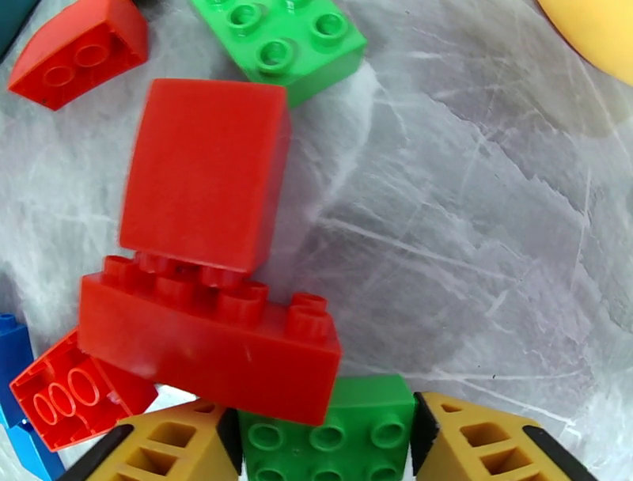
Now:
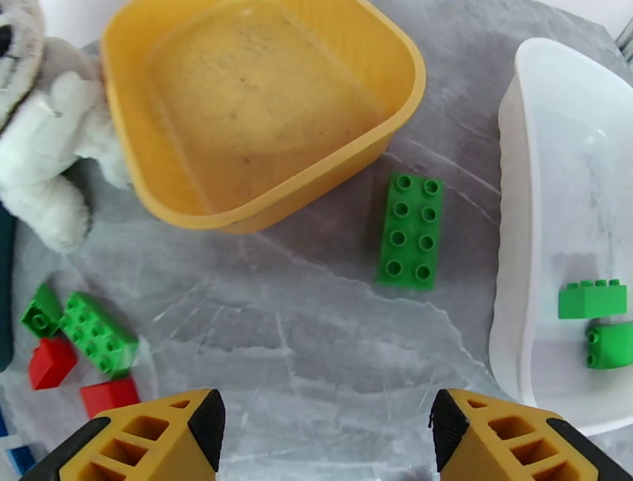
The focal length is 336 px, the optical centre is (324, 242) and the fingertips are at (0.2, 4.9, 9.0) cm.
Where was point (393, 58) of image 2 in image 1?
out of view
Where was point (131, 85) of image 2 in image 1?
out of view
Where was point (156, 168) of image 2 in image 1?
out of view
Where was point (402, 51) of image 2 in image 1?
out of view
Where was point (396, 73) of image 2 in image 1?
out of view
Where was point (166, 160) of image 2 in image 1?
out of view
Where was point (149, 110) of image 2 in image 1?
out of view
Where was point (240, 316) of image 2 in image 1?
[554, 139]
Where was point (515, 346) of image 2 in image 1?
out of view
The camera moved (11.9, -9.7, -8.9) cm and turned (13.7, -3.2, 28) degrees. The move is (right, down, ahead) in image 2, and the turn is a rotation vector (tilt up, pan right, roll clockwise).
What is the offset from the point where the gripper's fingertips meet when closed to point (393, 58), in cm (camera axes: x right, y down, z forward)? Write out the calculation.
In image 1: out of view, so can't triangulate
Depth: about 16.3 cm
Right of the camera: about 3.9 cm
Down from the camera: about -10.3 cm
Offset = (right, down, depth) - fingertips = (3.9, -10.3, 16.3) - (0.2, 4.9, 9.0) = (3.7, -15.2, 7.3) cm
Between the fingers? no
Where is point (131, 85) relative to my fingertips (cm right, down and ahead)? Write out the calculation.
In image 1: out of view, so can't triangulate
Depth: about 19.4 cm
Right of the camera: about -14.3 cm
Down from the camera: about -11.7 cm
Offset = (right, down, depth) - fingertips = (-14.3, -11.7, 19.4) - (0.2, 4.9, 9.0) = (-14.5, -16.6, 10.4) cm
Between the fingers? no
